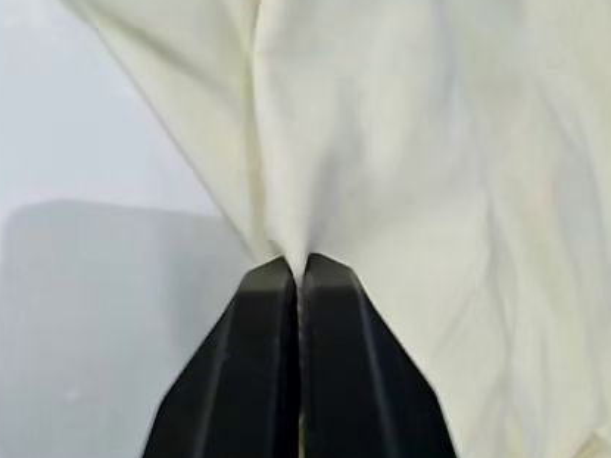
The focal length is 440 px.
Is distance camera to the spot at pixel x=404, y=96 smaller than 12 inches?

Yep

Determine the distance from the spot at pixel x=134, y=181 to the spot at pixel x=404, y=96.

Approx. 3.0 inches

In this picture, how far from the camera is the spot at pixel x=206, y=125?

Approx. 4.1 inches

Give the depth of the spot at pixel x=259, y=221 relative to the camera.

Approx. 4.0 inches

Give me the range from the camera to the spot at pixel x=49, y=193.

Approx. 3.6 inches

